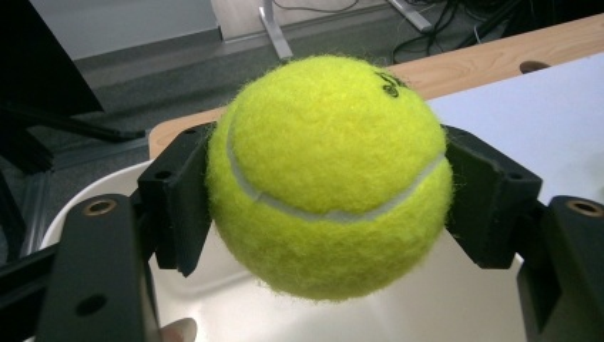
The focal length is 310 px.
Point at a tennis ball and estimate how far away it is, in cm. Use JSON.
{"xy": [328, 181], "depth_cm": 7.4}
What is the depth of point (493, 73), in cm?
45.1
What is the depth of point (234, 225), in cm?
8.5
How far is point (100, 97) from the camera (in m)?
1.402
